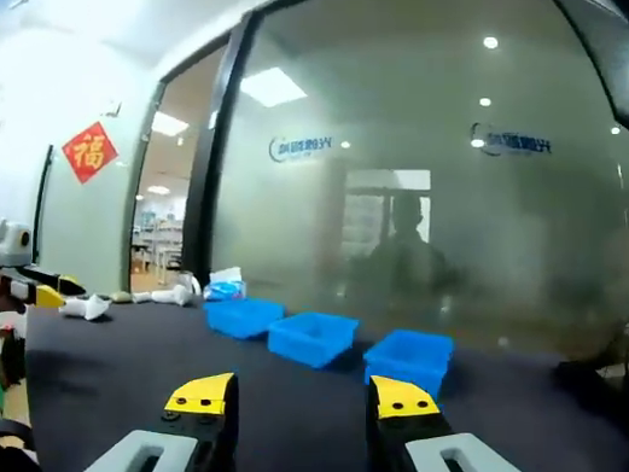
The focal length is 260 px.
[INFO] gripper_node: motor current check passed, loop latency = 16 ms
Operator: nearer the camera? the table at pixel (99, 359) or the point at (208, 74)
Robot: The table at pixel (99, 359).
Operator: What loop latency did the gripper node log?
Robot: 16 ms
Operator: Is it more than 100 cm from the camera to the point at (383, 332)? Write 1 for yes and 0 for no.
Robot: 0
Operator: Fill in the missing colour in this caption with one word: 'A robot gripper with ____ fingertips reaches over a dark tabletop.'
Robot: Yellow
Operator: distance camera the point at (226, 231)
Robot: About 94.0 cm.
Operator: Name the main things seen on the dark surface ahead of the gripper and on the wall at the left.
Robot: Blue bins, white objects, red decoration
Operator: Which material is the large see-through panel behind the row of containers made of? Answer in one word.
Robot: Glass
